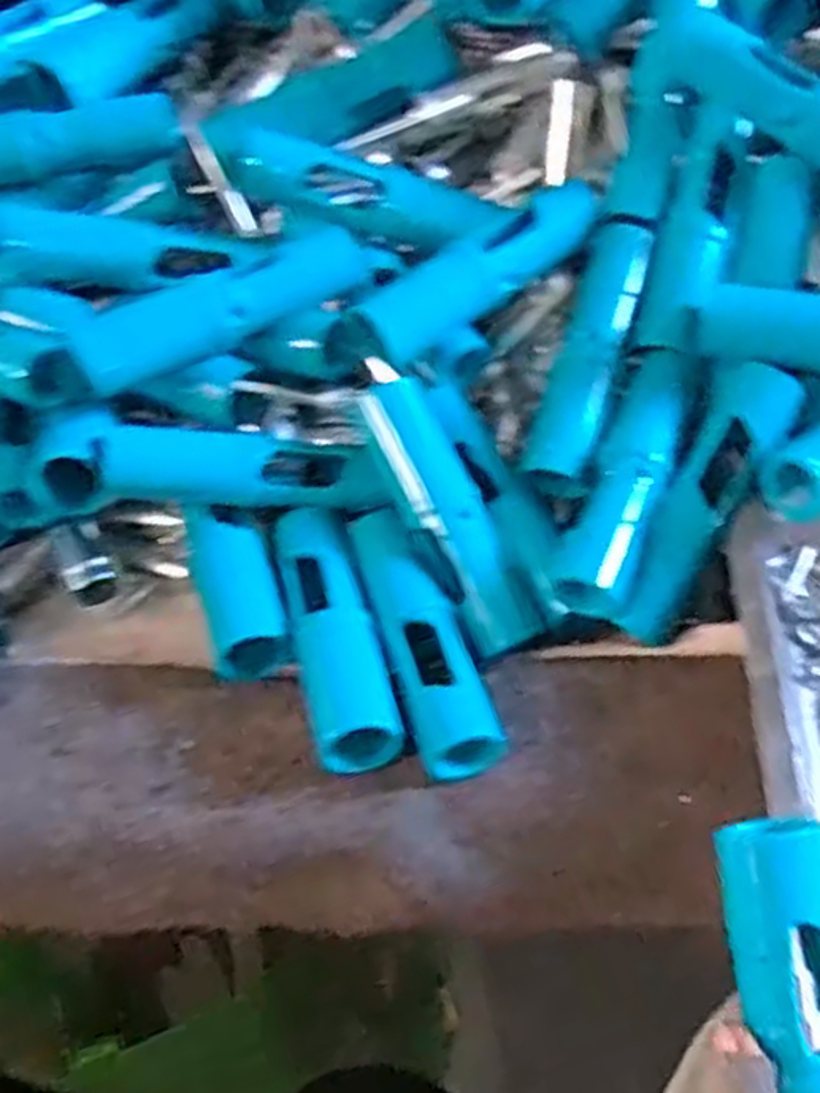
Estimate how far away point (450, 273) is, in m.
0.461
